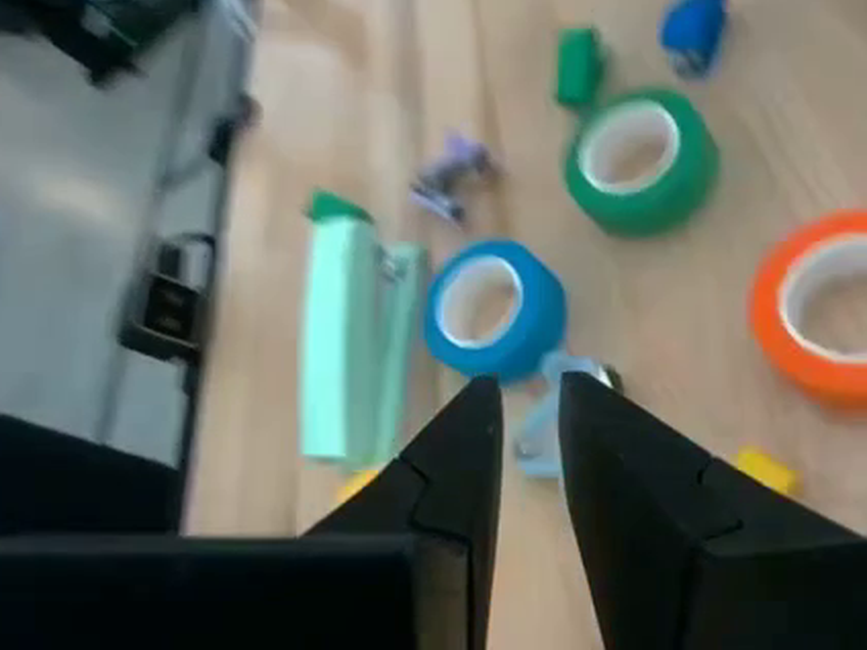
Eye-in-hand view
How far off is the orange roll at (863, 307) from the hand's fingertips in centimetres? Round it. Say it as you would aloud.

Seventeen centimetres

